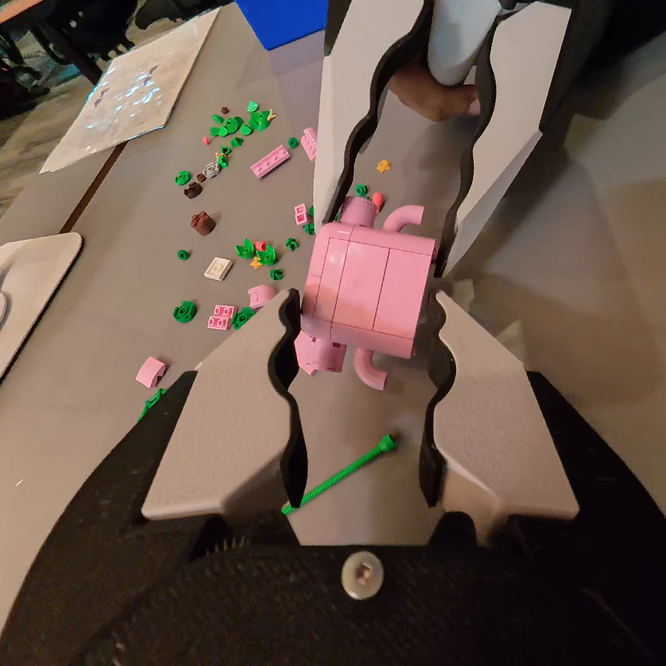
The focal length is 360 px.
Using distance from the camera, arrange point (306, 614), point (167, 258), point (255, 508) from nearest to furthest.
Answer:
point (306, 614) < point (255, 508) < point (167, 258)

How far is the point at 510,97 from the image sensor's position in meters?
0.126

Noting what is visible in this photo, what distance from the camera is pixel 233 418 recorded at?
0.082m

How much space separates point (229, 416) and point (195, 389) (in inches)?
0.55

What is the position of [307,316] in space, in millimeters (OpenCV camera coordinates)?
(-9, -6, 143)

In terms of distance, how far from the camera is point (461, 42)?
0.488ft

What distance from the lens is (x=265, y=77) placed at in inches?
15.38

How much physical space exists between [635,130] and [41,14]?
2590 mm

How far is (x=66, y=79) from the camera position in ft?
12.251

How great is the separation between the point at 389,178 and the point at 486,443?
0.212 meters

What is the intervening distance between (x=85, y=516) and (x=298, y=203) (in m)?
0.240

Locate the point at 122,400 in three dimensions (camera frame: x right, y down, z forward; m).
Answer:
(-0.136, 0.044, 0.251)

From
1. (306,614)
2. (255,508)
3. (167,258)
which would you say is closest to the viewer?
(306,614)

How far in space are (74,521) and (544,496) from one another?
0.266 ft

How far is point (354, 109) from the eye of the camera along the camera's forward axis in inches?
5.28

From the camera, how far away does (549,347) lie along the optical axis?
150mm

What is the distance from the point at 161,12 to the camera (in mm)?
1838

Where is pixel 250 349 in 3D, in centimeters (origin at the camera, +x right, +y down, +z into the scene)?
(-2.2, 0.5, 10.3)

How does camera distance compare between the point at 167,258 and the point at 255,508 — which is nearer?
the point at 255,508

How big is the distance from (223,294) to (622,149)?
0.834 ft

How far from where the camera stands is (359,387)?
0.595ft

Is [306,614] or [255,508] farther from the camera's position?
[255,508]
